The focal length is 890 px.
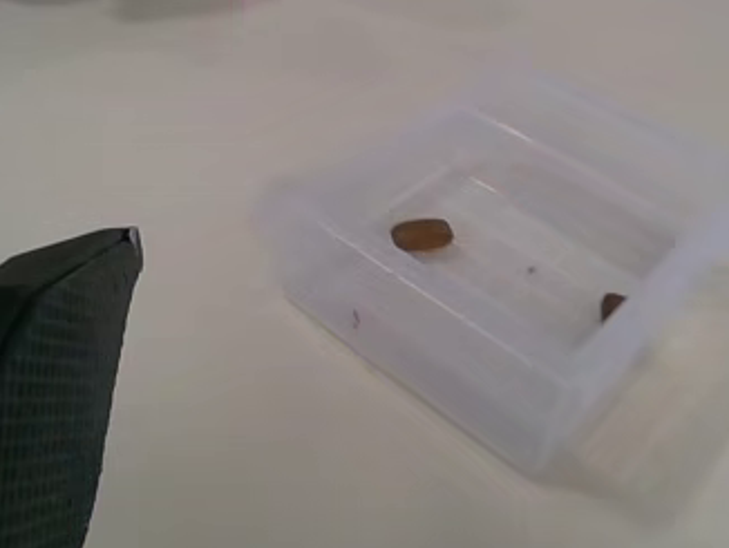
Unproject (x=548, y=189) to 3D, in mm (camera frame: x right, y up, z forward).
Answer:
(64, 30, 302)

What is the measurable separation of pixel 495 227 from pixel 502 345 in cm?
6.9

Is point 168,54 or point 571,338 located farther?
point 168,54

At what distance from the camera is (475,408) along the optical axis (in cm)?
23.1

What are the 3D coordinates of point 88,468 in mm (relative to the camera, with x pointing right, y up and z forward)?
(-26, -18, 87)

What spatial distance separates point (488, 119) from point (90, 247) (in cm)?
25.4

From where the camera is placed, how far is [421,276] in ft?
0.821

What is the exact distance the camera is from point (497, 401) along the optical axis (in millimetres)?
228

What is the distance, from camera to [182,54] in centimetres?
34.8

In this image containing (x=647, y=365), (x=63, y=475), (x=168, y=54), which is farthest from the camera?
(x=168, y=54)

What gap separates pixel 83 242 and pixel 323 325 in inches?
6.36

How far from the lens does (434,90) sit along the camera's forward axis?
1.117 ft

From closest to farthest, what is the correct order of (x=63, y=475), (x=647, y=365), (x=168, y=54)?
(x=63, y=475), (x=647, y=365), (x=168, y=54)

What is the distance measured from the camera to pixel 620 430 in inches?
9.20

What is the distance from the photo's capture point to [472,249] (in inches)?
10.98

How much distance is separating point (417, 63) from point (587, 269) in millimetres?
125

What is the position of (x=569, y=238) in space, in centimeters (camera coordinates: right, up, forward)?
(6.7, 1.2, 28.7)

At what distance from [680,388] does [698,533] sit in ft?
0.144

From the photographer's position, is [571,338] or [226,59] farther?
[226,59]

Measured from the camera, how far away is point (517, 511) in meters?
0.216

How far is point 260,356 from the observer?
243 millimetres

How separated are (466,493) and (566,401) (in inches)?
1.30
